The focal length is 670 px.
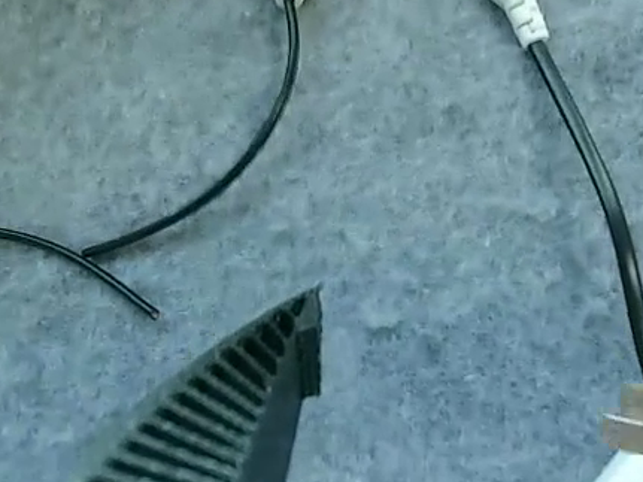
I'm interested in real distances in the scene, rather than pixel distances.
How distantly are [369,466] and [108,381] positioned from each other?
0.094 metres

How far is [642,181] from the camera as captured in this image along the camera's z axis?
0.635 ft

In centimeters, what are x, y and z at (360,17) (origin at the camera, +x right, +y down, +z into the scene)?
(1.3, -7.7, 22.9)

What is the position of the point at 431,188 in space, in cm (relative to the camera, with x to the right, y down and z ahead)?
(3.5, -1.7, 21.2)

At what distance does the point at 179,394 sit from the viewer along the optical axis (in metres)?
0.101

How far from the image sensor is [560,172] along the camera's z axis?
20.1cm

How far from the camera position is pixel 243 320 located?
0.731 ft

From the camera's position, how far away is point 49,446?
23.7cm

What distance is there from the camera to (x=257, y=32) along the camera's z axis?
0.240 m

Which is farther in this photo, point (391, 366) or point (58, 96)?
point (58, 96)

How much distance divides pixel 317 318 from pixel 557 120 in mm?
121

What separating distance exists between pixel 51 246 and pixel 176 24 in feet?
0.303

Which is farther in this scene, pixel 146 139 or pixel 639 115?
pixel 146 139

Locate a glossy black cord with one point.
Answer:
(597,179)

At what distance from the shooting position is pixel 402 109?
219 mm

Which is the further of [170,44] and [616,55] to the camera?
[170,44]

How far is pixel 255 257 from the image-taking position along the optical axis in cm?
22.6

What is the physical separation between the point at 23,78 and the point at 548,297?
21.1 centimetres
